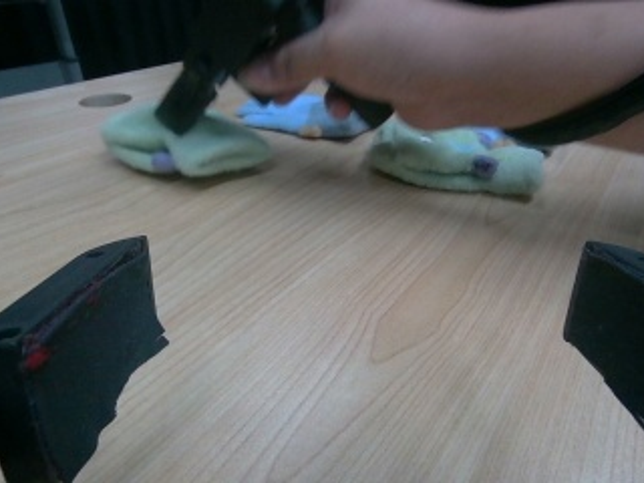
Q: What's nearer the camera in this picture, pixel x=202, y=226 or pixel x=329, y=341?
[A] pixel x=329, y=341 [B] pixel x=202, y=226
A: A
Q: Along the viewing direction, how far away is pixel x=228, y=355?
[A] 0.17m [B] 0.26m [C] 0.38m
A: A
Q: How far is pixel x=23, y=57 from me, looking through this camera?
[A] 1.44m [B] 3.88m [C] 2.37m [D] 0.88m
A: A
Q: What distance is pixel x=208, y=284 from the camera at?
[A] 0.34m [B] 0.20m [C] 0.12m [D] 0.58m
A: B
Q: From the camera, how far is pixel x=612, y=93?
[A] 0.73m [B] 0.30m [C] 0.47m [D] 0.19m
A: D
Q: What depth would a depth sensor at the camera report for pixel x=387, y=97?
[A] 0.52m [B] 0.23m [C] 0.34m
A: B
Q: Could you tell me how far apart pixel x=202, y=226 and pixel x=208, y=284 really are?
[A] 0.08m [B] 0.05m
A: B
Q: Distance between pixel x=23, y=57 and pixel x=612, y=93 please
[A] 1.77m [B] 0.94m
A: A
